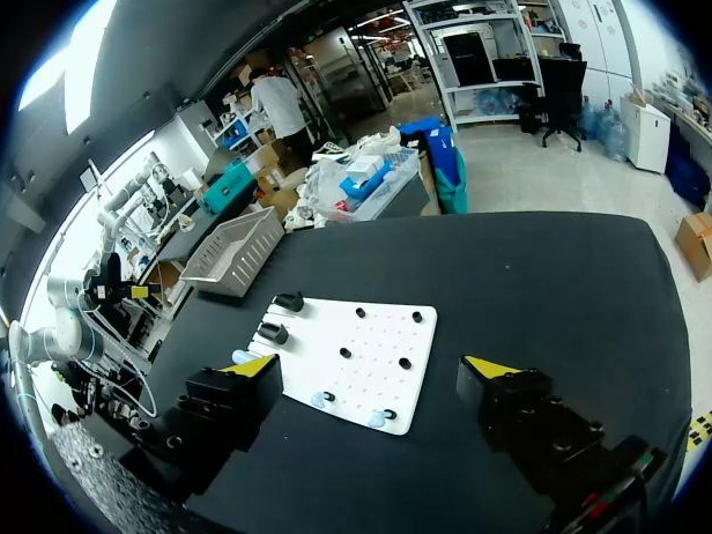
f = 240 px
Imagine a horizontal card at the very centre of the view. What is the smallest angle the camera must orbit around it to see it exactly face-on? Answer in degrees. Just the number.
50
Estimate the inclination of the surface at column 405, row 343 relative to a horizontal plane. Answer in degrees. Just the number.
0
